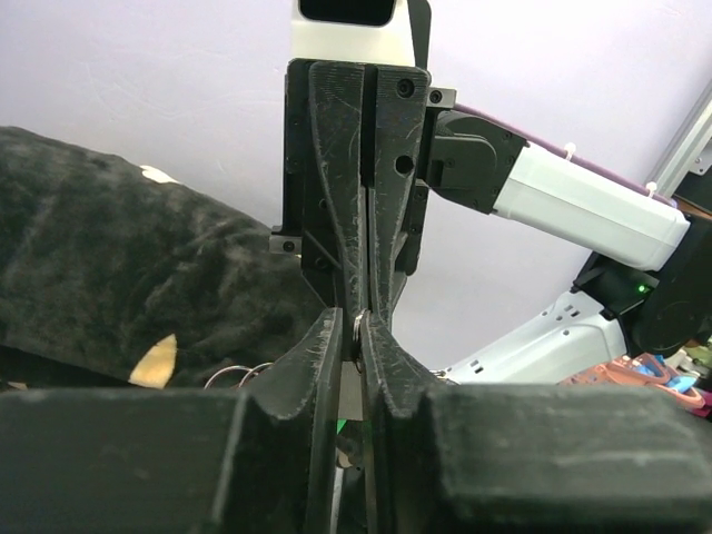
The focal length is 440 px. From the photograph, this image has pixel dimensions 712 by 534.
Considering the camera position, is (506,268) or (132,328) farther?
(506,268)

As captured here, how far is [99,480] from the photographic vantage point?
0.100ft

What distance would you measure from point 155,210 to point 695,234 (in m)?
0.486

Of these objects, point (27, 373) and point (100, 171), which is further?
point (100, 171)

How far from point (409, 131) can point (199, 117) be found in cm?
56.4

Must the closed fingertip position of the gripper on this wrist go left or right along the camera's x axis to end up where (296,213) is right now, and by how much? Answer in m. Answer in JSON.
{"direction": "left", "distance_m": 0.028}

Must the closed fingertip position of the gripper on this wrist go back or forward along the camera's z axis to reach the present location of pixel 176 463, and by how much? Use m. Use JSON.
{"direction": "back", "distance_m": 0.118}

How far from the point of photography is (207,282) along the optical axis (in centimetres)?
41.8

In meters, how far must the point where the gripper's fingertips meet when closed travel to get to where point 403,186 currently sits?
0.061

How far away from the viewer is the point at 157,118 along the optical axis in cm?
65.6

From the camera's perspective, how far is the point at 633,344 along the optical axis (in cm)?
37.8

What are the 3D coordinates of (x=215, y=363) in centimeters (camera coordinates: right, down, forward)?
(-12.9, 8.6, 39.8)

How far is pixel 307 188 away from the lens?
202 millimetres

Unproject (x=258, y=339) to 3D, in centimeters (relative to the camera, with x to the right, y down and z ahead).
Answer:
(-9.0, 6.6, 40.5)

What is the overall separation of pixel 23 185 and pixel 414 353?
589 mm

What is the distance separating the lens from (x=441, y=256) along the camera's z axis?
0.700 meters

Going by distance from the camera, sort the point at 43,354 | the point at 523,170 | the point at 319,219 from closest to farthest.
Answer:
the point at 319,219, the point at 523,170, the point at 43,354

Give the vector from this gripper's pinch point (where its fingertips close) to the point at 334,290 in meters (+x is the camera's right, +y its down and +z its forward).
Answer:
(-0.008, -0.007, 0.050)

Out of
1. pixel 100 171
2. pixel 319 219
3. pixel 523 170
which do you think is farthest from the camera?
pixel 100 171

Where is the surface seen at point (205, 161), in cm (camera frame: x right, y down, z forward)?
(-23.3, -16.6, 67.3)

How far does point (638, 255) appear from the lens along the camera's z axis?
1.156 ft

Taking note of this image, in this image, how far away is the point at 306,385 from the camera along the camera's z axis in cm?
8.3

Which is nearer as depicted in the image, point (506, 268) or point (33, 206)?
point (33, 206)

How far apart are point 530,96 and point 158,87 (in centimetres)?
54.2

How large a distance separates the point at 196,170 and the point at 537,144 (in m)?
0.527

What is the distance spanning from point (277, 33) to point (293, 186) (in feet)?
1.634

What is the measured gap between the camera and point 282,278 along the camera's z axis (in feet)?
1.442
